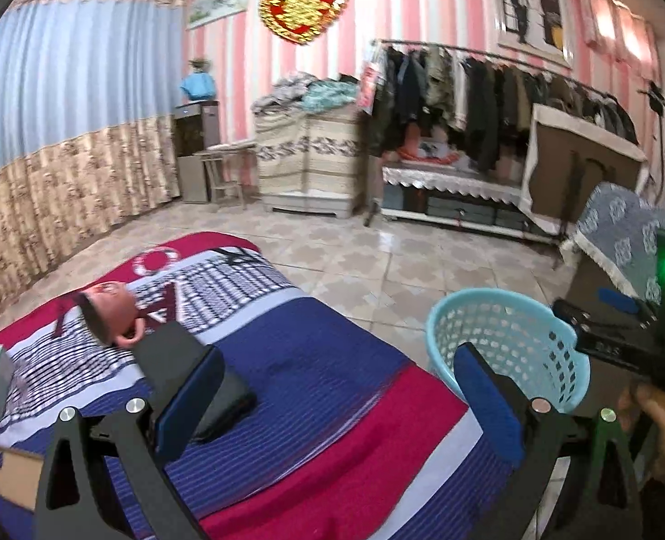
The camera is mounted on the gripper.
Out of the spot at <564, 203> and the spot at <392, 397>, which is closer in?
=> spot at <392, 397>
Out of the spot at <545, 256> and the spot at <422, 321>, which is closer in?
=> spot at <422, 321>
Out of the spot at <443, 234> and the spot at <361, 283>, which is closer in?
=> spot at <361, 283>
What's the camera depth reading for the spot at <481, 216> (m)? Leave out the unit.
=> 1.81
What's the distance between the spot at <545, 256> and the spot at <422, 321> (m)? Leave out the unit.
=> 1.31
